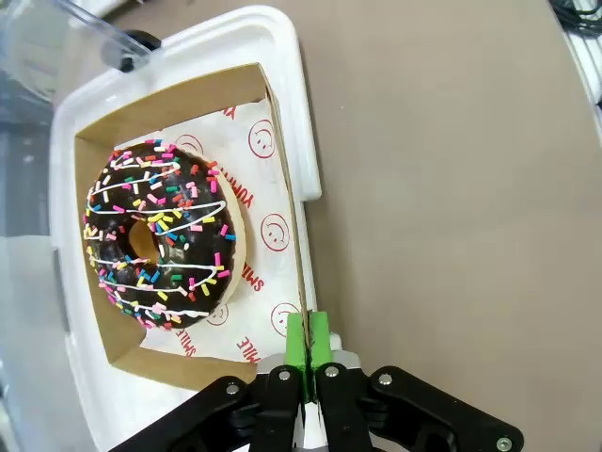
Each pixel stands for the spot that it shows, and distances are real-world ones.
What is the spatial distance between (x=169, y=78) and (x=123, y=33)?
0.07 m

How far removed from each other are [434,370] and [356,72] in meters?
0.24

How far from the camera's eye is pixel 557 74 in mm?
208

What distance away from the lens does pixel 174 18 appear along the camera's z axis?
0.30 m

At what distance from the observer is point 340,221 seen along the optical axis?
0.26 m

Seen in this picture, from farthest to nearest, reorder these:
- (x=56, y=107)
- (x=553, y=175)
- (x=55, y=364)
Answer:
(x=56, y=107) → (x=55, y=364) → (x=553, y=175)

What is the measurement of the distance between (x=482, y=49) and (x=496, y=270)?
180mm

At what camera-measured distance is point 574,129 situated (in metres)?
0.21

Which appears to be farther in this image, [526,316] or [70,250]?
[70,250]

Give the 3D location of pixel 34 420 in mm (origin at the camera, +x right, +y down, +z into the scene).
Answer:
(-309, 221, 259)

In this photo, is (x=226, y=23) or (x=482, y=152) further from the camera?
(x=226, y=23)

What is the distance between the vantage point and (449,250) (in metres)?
0.23

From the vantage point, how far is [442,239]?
236mm

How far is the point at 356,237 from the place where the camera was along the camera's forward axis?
252 millimetres

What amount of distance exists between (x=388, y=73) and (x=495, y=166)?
0.362 ft

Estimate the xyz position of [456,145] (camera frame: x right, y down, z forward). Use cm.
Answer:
(11.8, -6.4, 23.4)

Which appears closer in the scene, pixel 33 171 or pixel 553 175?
pixel 553 175

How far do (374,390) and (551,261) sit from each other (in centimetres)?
21.2

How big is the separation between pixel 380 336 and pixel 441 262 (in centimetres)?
7.2

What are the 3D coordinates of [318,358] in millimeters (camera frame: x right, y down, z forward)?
(6, 45, 114)

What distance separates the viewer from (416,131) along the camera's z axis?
24.1 cm

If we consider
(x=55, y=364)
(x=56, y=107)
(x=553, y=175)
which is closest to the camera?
(x=553, y=175)

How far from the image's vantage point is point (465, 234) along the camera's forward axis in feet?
0.76
